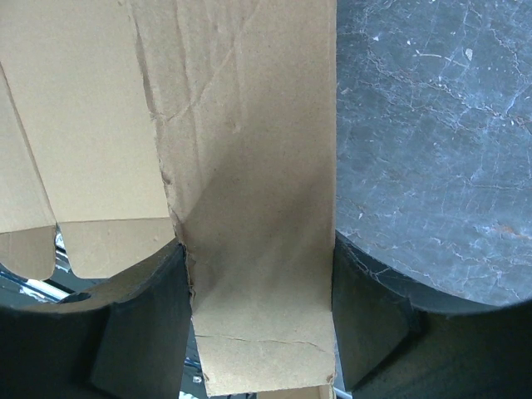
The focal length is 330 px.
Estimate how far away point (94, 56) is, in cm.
25.4
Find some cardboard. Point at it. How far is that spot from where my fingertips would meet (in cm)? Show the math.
Where the fingertips would meet: at (261, 237), depth ≈ 14.9 cm
Cardboard: at (238, 72), depth ≈ 9.8 cm
Forward = object depth − fingertip depth = 9.8 − 14.9 = -5.1 cm
Right of the fingertips ≈ -0.6 cm
Down from the fingertips ≈ -5.5 cm
Total distance = √(forward² + right² + down²) = √((-5.1)² + (-0.6)² + (-5.5)²) = 7.5 cm
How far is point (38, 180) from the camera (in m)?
0.288
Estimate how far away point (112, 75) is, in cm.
25.9
